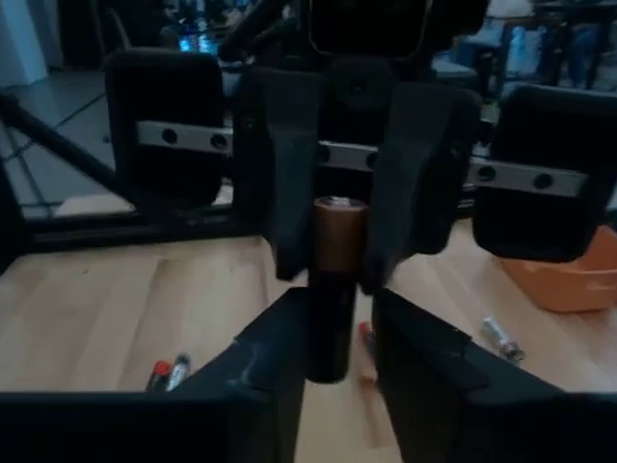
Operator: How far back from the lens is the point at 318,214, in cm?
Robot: Close to 10.2 cm.
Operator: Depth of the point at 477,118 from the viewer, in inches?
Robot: 5.6 in, roughly.
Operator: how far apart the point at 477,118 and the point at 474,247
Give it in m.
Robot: Just about 0.448 m.
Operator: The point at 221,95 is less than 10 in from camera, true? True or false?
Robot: true
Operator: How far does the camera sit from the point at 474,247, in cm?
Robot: Roughly 55.4 cm.
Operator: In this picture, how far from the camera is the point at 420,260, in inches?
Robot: Around 20.8 in.
